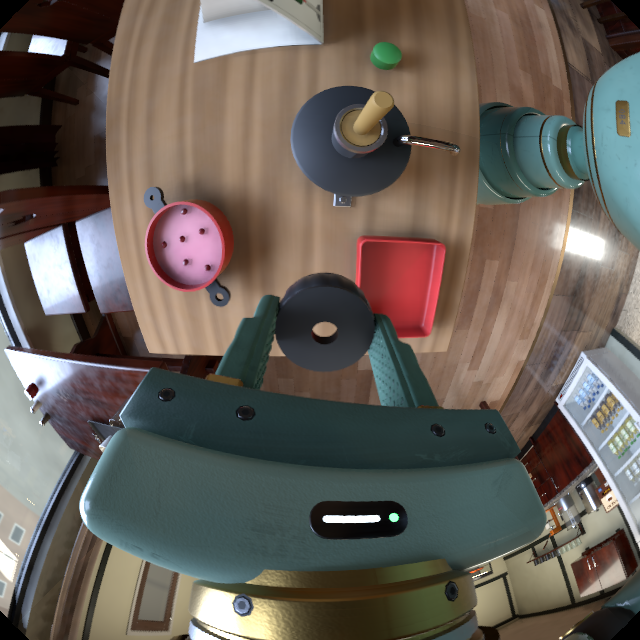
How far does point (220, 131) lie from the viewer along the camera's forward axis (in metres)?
0.285

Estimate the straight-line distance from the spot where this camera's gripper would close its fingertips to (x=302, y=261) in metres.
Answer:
0.251

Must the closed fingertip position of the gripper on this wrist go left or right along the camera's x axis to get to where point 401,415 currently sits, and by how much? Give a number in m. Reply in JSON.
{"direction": "right", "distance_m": 0.019}

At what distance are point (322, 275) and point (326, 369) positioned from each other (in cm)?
5.5

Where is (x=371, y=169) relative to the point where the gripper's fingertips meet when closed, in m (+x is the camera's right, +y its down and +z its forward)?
(0.048, -0.149, 0.072)

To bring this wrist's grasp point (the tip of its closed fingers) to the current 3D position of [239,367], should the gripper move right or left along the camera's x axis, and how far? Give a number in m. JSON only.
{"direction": "left", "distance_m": 0.031}

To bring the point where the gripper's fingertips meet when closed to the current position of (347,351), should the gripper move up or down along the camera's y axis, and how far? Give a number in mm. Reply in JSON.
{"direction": "down", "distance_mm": 18}

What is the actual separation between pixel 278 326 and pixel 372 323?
0.050 metres

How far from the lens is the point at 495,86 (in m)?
0.709

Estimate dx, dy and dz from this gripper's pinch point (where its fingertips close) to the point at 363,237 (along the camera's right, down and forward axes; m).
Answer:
(0.058, -0.115, 0.197)

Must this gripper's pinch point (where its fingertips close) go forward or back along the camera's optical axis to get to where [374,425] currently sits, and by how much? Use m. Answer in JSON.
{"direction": "back", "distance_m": 0.092}

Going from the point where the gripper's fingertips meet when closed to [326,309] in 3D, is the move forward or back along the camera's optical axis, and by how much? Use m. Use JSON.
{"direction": "back", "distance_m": 0.020}

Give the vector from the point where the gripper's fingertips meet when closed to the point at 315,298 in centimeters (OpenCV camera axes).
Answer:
(-0.5, -1.0, -2.3)

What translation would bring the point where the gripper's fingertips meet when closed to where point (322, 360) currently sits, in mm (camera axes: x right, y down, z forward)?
(-1, 24, -4)

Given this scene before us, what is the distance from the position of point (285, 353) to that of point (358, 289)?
0.055 metres

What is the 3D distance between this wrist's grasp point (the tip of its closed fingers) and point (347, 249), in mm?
251

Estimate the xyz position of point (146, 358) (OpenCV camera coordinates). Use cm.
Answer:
(-90.9, 20.2, 114.6)

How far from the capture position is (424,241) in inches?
13.32

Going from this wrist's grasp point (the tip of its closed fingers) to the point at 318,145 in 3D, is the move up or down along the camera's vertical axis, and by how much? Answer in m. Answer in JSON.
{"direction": "up", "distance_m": 0.169}

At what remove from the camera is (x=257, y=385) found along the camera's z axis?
0.291ft
